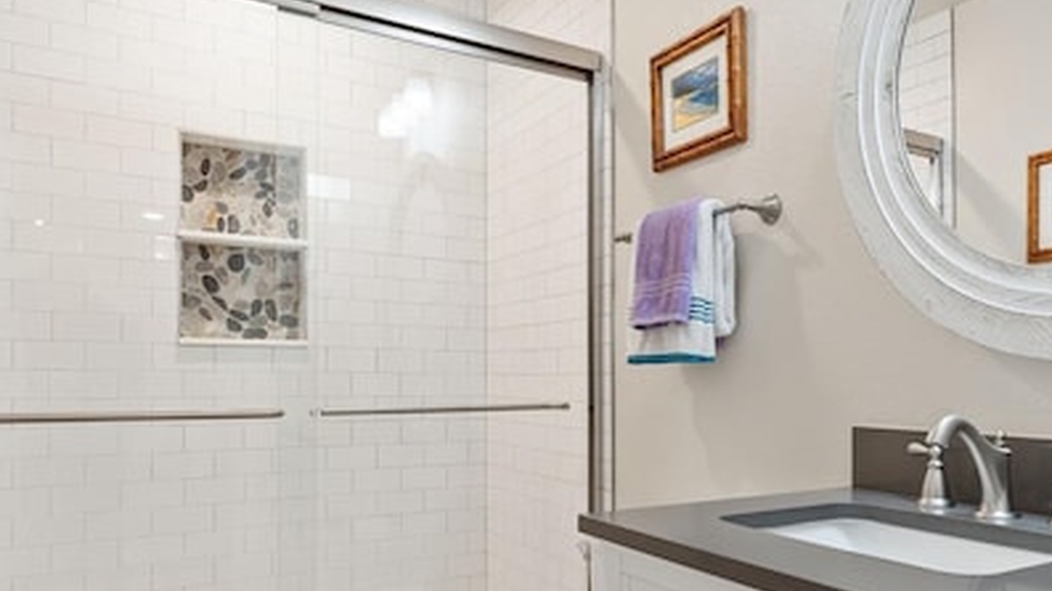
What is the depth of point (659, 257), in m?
1.783
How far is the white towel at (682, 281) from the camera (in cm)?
175.1
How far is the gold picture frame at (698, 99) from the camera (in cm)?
191.5
